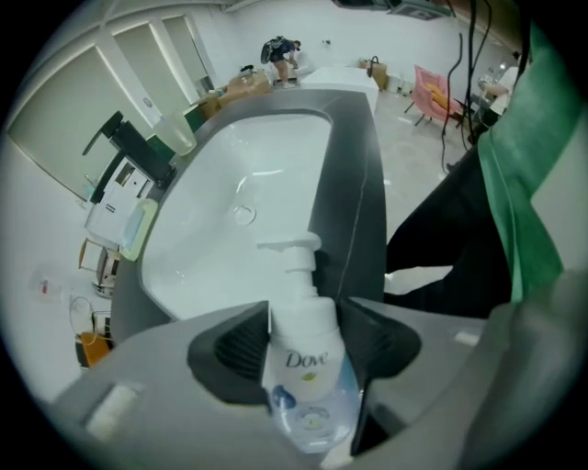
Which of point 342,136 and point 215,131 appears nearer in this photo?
point 342,136

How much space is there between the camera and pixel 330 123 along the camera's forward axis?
23.7cm

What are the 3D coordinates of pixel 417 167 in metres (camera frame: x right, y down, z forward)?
(1.346, -0.750, 1.215)

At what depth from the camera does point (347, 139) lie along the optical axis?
0.203 meters

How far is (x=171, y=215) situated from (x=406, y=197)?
1549mm

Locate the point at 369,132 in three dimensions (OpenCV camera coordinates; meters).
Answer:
(0.130, -0.188, 0.209)

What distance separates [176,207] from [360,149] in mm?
342

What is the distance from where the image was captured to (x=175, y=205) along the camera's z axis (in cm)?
21.1

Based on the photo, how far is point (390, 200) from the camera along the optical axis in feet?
3.642

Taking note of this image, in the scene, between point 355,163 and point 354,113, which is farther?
point 354,113

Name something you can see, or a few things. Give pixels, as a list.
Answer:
- white Dove pump bottle [304,353]

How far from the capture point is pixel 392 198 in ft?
3.644

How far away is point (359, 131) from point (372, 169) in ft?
0.344

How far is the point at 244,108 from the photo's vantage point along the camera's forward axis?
319 millimetres

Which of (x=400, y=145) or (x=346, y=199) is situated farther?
(x=400, y=145)

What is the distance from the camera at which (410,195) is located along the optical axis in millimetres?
1091

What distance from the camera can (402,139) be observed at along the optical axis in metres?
1.429

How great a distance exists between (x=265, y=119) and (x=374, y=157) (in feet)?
0.880
